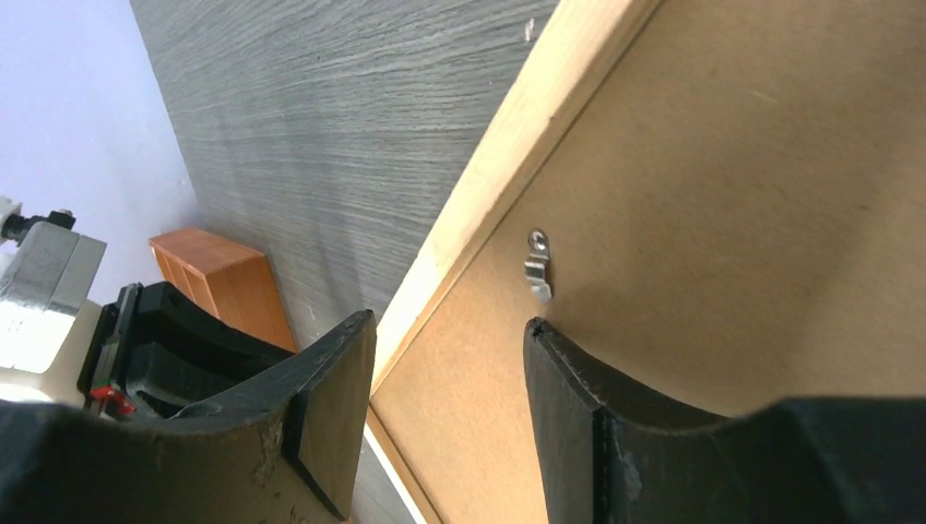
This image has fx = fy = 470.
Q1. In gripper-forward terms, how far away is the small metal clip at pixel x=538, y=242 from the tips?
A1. 1.7 cm forward.

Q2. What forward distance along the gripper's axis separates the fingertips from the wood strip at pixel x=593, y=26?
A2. The wood strip at pixel x=593, y=26: 2.0 cm.

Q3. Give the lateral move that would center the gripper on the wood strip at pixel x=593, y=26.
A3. About 3.2 cm to the right, I think.

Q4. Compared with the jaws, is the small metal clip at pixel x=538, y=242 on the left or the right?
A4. Right, as far as I can tell.

